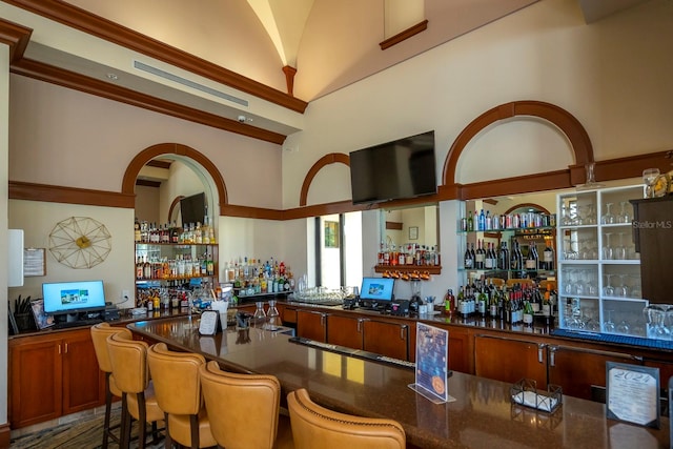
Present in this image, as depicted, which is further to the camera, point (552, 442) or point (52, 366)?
point (52, 366)

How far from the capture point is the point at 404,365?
2.14m

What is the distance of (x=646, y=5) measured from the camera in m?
3.27

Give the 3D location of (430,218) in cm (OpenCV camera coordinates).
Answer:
(116, -8, 479)

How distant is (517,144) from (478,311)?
5.89 ft

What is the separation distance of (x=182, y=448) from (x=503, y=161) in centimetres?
388

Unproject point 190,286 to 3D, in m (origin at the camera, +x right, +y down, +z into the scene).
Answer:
(-2.12, 0.90, 5.65)

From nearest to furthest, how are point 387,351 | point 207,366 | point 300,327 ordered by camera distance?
point 207,366
point 387,351
point 300,327

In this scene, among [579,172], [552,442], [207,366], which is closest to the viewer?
[552,442]

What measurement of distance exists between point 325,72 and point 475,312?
13.7 feet

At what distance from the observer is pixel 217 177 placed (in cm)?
575

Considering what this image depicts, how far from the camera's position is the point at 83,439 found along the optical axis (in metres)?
3.45

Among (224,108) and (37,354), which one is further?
(224,108)

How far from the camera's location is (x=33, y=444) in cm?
338

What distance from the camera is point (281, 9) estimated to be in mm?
6172

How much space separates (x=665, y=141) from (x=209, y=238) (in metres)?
5.28

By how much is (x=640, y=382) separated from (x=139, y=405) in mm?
2615

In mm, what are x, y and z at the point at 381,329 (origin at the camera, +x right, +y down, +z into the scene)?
(500, 1177, 4344)

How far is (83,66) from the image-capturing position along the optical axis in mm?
4156

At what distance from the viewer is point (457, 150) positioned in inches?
173

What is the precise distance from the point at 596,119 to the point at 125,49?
4.85 m

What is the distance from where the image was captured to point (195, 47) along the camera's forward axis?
5.21 meters
